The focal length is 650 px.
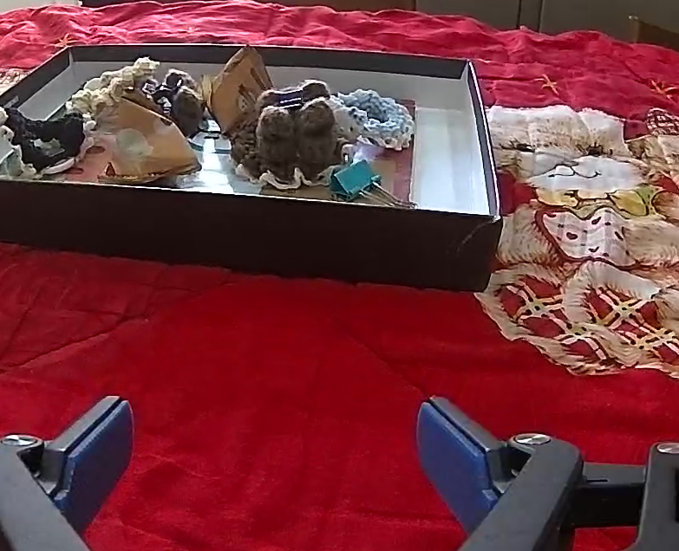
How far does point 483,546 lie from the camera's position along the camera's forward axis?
0.068m

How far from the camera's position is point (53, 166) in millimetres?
364

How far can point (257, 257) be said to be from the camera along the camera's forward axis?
305mm

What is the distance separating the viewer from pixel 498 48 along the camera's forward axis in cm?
58.6

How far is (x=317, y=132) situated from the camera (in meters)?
0.347

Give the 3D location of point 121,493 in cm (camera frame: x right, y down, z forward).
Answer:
(-7.4, 7.7, 20.7)

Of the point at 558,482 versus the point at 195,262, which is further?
the point at 195,262

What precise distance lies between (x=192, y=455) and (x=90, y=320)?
9.4cm

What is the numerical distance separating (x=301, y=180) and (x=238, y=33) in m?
0.304

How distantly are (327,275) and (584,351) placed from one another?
4.89 inches

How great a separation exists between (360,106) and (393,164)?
2.49 inches

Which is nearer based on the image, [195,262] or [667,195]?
[195,262]

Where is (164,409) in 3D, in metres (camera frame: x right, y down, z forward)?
(-0.067, 0.052, 0.240)

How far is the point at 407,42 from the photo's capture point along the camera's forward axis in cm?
58.7

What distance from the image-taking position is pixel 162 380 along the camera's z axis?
0.828 ft

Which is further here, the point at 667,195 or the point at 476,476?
the point at 667,195

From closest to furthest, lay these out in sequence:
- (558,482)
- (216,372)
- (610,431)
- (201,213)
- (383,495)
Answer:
(558,482) → (383,495) → (610,431) → (216,372) → (201,213)

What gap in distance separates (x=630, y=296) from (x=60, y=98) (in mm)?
418

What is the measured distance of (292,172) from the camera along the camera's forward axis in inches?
14.10

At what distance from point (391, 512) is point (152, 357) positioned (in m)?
0.120

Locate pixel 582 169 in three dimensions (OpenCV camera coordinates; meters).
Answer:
(0.162, -0.069, 0.403)

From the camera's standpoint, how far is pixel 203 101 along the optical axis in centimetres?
42.5

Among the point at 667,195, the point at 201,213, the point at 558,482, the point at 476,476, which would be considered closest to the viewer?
the point at 558,482
